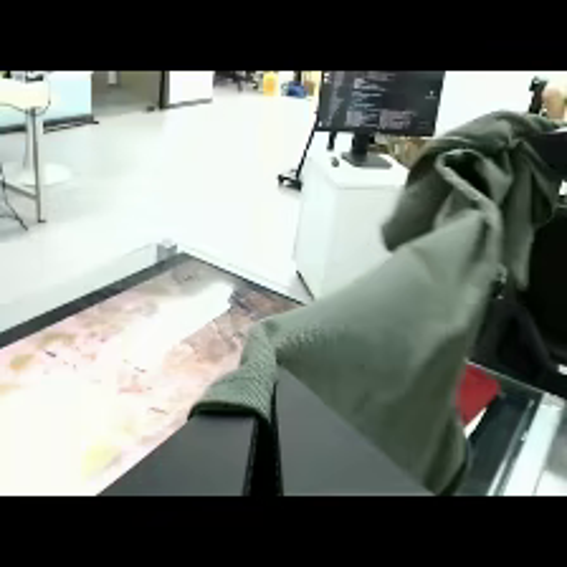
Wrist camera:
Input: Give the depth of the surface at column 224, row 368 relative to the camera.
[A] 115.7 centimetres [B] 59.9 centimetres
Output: [A]
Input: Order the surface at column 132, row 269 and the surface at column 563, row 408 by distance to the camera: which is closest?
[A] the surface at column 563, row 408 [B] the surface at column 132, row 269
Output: [A]
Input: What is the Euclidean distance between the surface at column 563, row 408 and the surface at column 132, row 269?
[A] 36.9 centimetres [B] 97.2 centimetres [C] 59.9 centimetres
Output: [B]
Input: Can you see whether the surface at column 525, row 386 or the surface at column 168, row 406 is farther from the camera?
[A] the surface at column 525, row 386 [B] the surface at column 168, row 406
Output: [A]
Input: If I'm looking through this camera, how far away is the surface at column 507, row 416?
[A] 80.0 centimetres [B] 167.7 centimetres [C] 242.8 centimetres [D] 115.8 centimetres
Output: [D]
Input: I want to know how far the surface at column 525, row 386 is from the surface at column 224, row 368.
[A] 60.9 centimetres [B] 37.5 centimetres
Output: [A]
